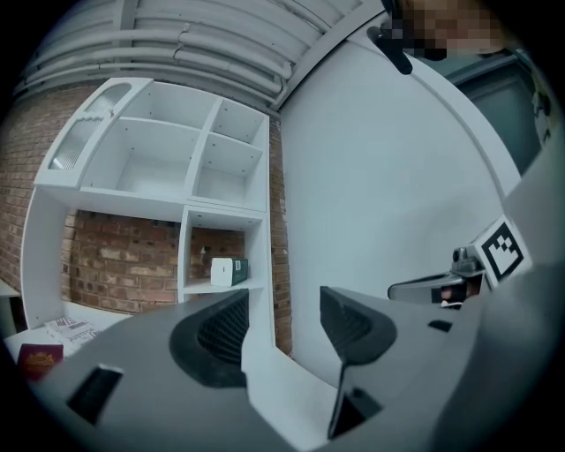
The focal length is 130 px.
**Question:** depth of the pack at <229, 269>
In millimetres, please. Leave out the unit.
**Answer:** 379

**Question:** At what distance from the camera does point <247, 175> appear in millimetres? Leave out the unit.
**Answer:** 735

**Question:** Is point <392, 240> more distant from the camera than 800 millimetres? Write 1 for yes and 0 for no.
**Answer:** 0

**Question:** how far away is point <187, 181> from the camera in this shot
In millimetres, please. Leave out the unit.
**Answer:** 367

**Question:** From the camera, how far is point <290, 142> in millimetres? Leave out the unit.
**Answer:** 1044

